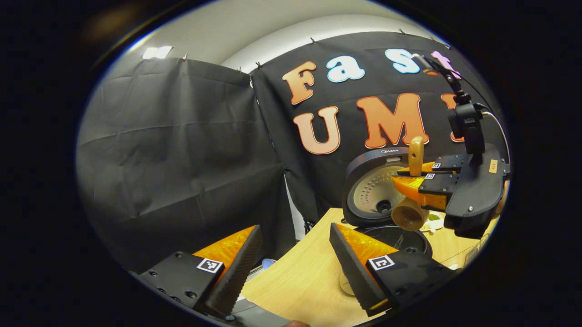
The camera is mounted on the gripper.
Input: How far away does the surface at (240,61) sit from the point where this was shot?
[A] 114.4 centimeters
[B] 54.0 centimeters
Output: A
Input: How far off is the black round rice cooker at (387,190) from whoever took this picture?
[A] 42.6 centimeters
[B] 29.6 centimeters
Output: B
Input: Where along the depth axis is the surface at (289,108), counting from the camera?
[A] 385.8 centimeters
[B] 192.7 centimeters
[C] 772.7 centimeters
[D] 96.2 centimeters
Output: D
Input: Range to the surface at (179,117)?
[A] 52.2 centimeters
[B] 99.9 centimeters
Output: A
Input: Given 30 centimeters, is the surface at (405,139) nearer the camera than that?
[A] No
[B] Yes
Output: A
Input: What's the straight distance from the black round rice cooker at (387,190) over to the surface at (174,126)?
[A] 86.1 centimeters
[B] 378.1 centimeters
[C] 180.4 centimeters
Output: A
